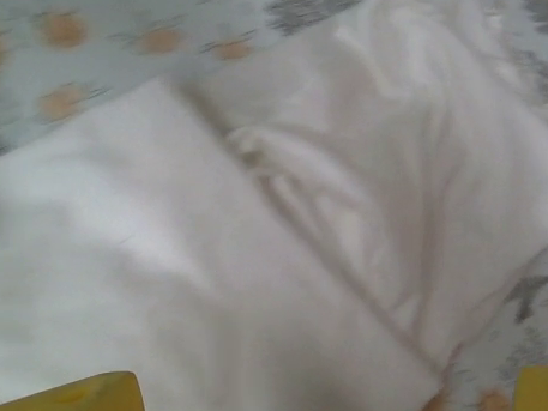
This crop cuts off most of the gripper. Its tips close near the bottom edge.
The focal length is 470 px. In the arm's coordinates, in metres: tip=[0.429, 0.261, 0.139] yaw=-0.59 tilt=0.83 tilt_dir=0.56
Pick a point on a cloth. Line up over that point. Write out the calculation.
Cloth: pixel (287, 280)
Where the gripper would land: (223, 379)
Offset right in the image ≈ 0.023 m
Offset up in the image ≈ 0.039 m
Image right, in the arm's axes = (cos(yaw), sin(yaw)) = (cos(-0.59), sin(-0.59)) = (0.831, -0.556)
Image up, in the arm's axes = (-sin(yaw), cos(yaw)) = (0.556, 0.831)
Move = offset right × image right + offset up × image up = 0.023 × (0.831, -0.556) + 0.039 × (0.556, 0.831) = (0.041, 0.020) m
Goal = tip + move = (0.429, 0.261) + (0.041, 0.020) = (0.470, 0.281) m
Length of the move = √(0.041² + 0.020²) = 0.046 m
Lined up already (within 0.02 m)? 0.046 ≥ 0.02, so no
